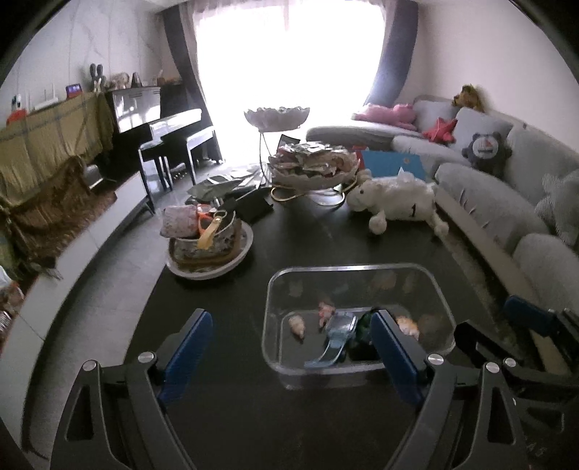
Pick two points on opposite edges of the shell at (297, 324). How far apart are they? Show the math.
Physical size ≈ 3.9 cm
Edge pixels: (294, 315), (302, 339)
Apparent size = √((302 − 294)² + (339 − 315)²) = 25 px
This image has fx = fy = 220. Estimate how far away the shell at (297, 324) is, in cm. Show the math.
Depth = focal length × physical size / apparent size = 220 × 3.9 / 25 = 34.3 cm
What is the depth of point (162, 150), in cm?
170.0
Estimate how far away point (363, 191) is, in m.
0.542
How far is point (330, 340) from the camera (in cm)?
28.8
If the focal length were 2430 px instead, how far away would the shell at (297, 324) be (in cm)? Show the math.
Depth = focal length × physical size / apparent size = 2430 × 3.9 / 25 = 379.1 cm
